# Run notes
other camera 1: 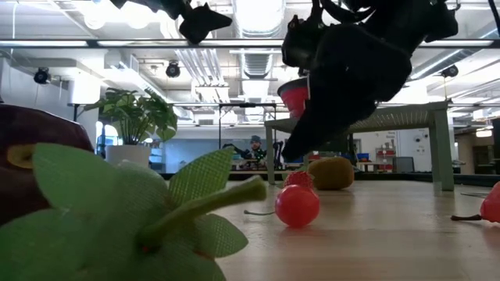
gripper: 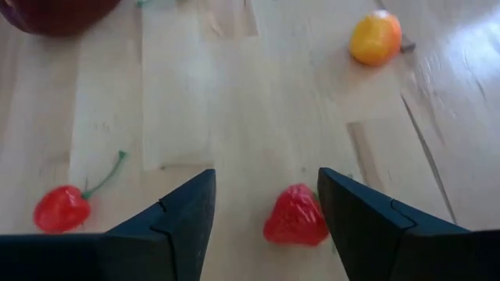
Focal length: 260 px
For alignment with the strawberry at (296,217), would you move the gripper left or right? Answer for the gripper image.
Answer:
right
